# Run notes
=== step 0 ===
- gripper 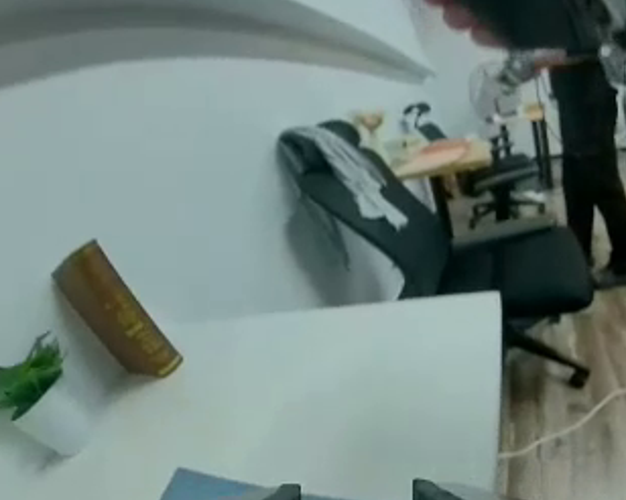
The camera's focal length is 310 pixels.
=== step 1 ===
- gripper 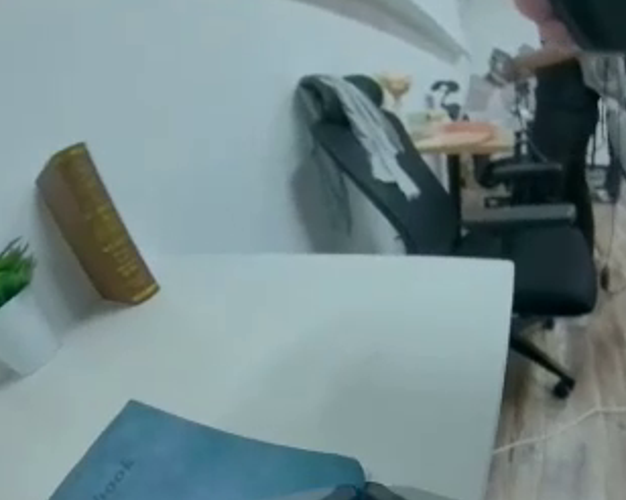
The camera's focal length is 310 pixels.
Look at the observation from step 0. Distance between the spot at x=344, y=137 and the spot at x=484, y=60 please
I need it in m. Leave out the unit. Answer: 3.666
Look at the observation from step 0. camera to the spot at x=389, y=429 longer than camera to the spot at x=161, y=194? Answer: No
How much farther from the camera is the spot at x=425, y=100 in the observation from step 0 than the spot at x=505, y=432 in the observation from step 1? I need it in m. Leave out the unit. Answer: 2.584
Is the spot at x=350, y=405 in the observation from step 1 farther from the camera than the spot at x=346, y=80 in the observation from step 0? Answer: No
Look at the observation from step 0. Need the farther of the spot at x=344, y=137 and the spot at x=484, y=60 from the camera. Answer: spot at x=484, y=60
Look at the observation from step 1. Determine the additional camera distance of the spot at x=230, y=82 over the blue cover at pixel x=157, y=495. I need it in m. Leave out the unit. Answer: 0.624
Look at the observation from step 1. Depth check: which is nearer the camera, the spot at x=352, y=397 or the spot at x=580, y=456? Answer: spot at x=352, y=397
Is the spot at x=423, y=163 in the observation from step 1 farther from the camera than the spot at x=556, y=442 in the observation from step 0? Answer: Yes
